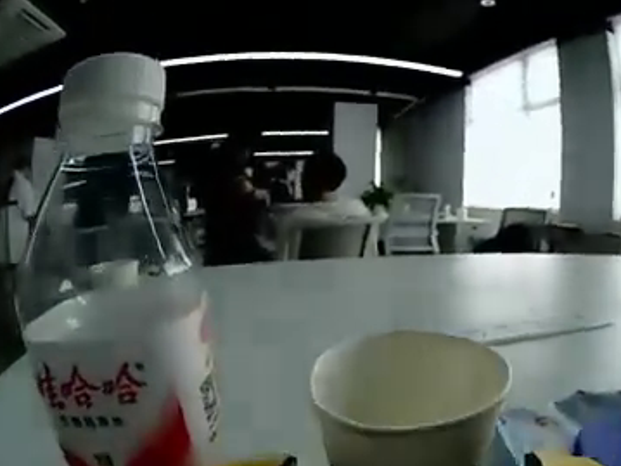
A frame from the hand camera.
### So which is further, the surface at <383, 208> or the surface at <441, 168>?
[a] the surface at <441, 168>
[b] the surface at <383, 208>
[a]

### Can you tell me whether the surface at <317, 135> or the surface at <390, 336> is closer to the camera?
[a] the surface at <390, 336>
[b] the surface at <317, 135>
[a]

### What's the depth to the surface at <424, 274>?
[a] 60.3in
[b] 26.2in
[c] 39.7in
[b]

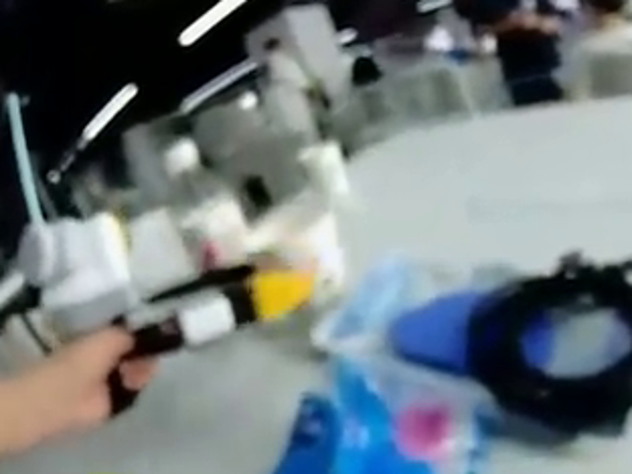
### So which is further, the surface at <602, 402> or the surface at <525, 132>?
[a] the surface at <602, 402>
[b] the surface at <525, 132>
[b]

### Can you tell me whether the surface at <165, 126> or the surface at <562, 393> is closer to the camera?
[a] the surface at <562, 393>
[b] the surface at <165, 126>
[a]

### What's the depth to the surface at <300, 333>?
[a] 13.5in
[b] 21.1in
[a]

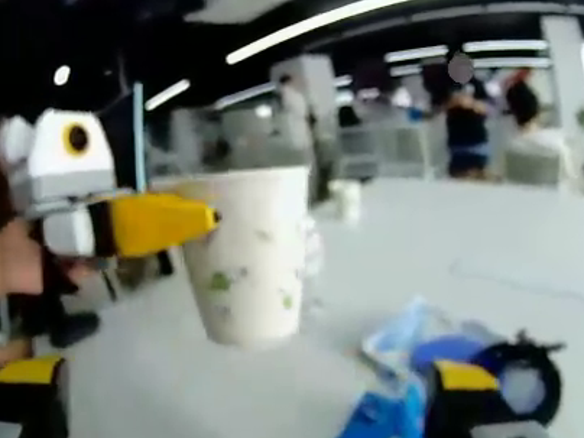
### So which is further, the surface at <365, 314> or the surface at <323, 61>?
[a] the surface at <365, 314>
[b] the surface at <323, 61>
[b]

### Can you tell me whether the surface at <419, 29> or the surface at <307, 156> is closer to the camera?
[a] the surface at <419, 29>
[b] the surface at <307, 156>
[b]

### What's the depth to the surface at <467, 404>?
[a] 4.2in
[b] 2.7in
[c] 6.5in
[b]

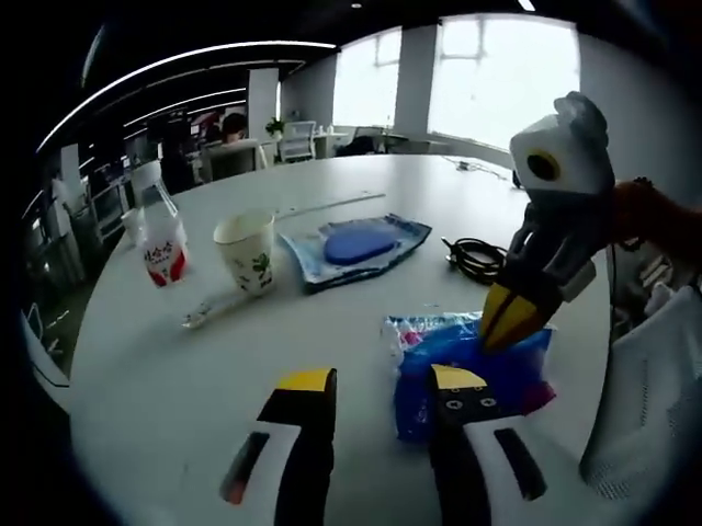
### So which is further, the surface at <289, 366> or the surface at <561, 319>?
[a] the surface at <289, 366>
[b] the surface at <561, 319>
[b]

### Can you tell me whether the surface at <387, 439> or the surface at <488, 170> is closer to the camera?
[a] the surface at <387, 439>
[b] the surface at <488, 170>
[a]

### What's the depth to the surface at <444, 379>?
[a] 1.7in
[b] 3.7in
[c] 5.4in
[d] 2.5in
[b]

